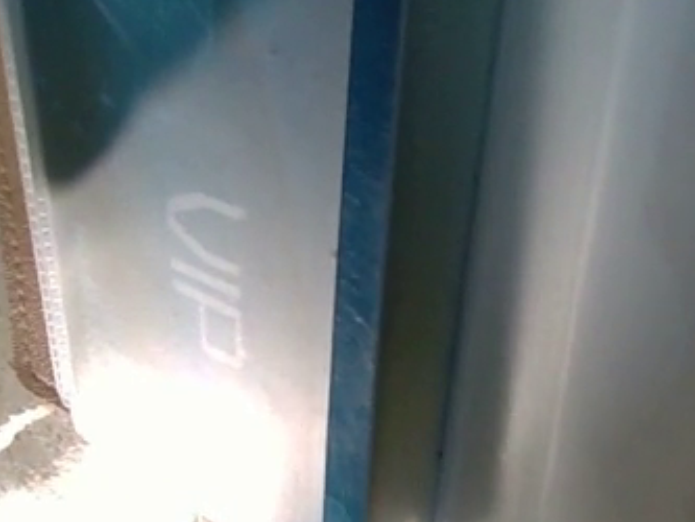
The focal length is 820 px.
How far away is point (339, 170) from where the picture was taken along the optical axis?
7.9 centimetres

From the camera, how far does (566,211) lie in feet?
0.23

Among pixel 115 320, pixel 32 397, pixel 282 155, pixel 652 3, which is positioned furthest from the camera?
pixel 32 397

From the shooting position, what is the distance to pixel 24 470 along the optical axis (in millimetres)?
179

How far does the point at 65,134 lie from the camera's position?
0.11 m

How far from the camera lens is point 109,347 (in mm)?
115

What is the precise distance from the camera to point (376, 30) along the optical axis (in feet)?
0.24

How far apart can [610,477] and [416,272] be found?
0.091 feet

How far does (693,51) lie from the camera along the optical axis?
0.06 m

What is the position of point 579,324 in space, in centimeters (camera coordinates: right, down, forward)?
(2.1, 0.6, 7.3)

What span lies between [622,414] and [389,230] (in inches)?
1.10

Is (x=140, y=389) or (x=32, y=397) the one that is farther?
(x=32, y=397)

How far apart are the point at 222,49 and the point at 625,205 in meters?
0.04

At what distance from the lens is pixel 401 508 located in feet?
0.30

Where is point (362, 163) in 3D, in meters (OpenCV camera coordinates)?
(0.002, -0.009, 0.077)

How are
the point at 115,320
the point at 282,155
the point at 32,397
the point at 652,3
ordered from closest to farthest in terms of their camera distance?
1. the point at 652,3
2. the point at 282,155
3. the point at 115,320
4. the point at 32,397

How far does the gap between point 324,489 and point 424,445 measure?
1.3cm

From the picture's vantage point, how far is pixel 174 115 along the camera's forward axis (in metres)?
0.09

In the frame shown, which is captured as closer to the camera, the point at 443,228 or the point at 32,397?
the point at 443,228

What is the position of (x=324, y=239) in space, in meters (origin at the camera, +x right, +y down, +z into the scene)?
(-0.002, -0.002, 0.082)

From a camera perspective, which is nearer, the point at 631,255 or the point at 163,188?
the point at 631,255

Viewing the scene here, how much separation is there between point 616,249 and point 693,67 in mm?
16

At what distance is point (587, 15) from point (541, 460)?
0.140 ft
